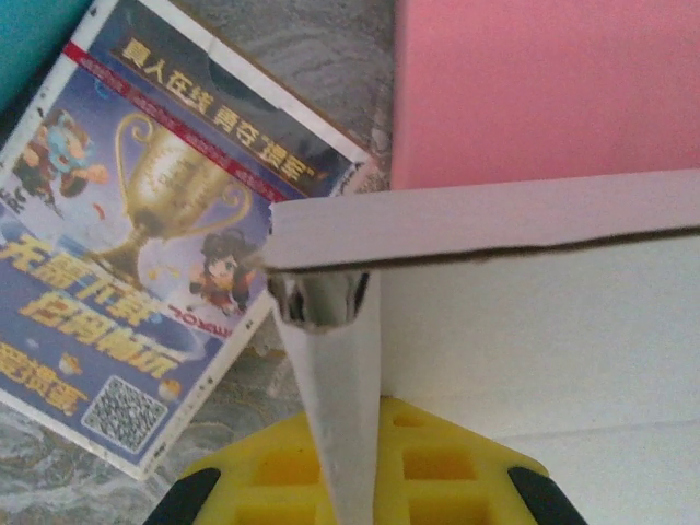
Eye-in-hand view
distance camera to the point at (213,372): 9.2 centimeters
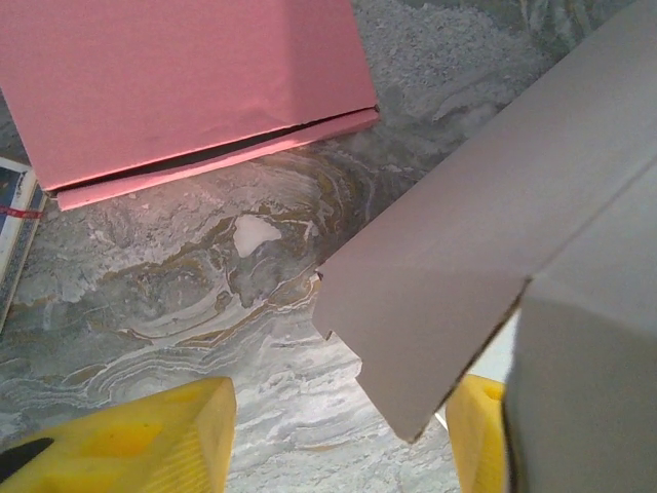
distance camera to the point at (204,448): 7.5 centimeters
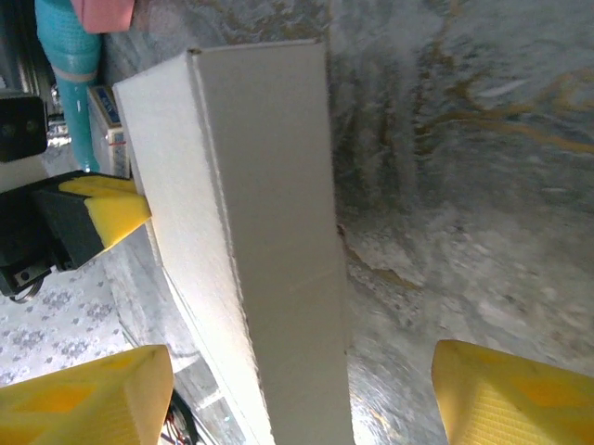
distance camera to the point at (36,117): 25.4 centimeters
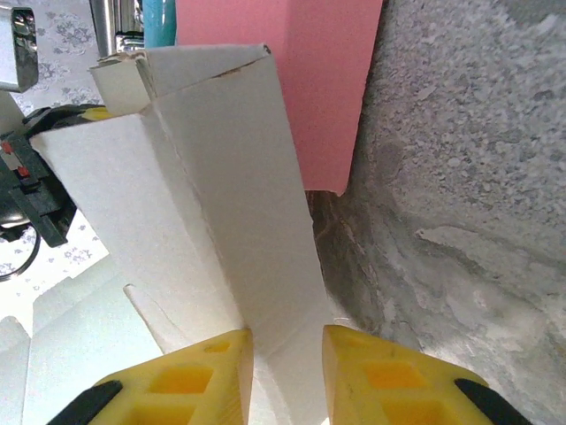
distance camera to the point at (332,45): 10.0 centimeters
